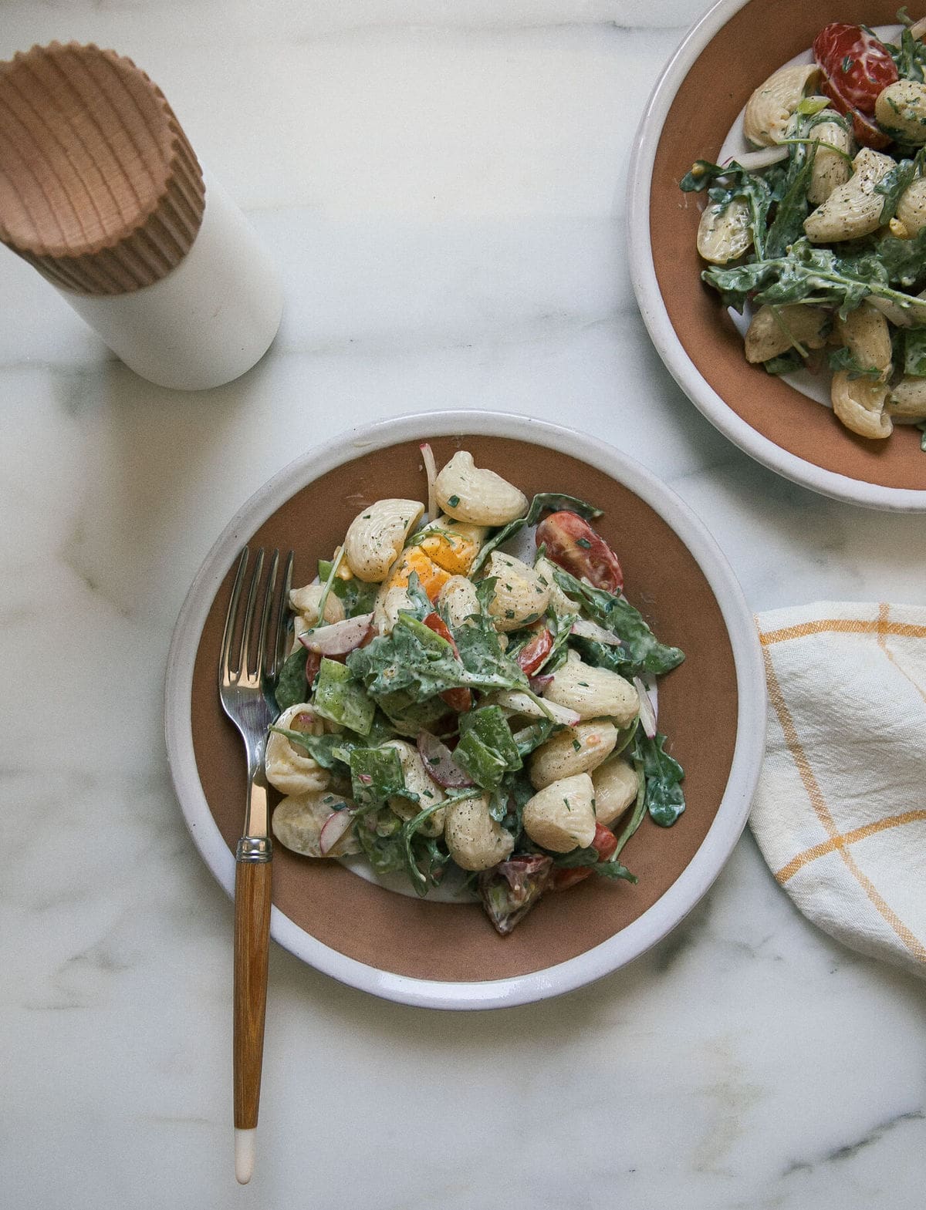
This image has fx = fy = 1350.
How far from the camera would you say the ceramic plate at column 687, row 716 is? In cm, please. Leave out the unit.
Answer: 45.0
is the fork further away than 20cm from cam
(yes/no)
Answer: yes
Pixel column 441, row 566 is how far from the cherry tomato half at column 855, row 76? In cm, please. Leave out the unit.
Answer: 21.4
